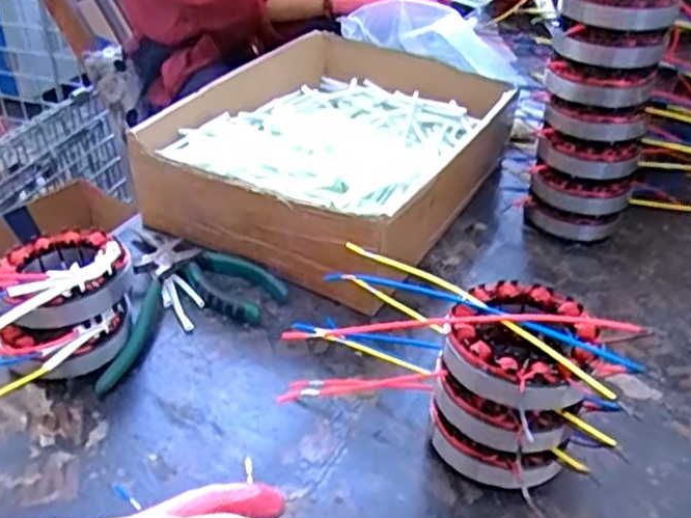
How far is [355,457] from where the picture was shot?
450mm

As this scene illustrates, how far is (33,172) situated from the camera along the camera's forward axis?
4.115 ft

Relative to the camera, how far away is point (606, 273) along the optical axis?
0.623m

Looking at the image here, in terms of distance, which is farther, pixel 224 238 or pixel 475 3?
pixel 475 3

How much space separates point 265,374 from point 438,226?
21.2 centimetres

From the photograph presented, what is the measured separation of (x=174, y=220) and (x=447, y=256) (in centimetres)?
23.6

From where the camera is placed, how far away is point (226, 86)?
67.9 cm

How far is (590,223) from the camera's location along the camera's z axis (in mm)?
637

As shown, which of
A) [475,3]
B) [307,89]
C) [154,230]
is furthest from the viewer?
[475,3]

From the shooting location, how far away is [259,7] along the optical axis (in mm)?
917

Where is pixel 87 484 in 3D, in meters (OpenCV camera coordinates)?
(-0.151, 0.132, 0.427)

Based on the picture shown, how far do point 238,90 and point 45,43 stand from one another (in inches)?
32.10

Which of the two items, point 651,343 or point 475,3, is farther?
point 475,3

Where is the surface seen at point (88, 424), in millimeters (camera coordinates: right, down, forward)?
(-163, 105, 461)

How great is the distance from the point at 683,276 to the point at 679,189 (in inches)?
4.19

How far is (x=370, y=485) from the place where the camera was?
435 millimetres

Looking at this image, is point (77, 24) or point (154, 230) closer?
point (154, 230)

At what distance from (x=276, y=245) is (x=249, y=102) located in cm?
21.4

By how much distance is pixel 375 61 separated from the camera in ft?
2.633

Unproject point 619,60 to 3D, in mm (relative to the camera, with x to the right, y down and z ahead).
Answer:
(212, -153, 560)

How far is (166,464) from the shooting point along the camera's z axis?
439mm

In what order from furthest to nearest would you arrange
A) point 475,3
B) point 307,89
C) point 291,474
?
point 475,3, point 307,89, point 291,474

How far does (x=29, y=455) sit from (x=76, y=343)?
72 mm
